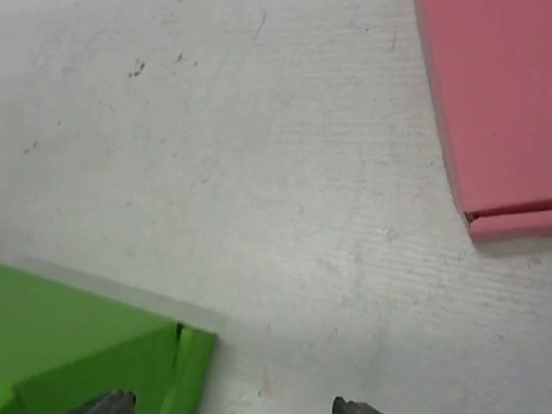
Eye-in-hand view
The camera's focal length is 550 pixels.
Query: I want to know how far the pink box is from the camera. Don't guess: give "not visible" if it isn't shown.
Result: 18.9 centimeters
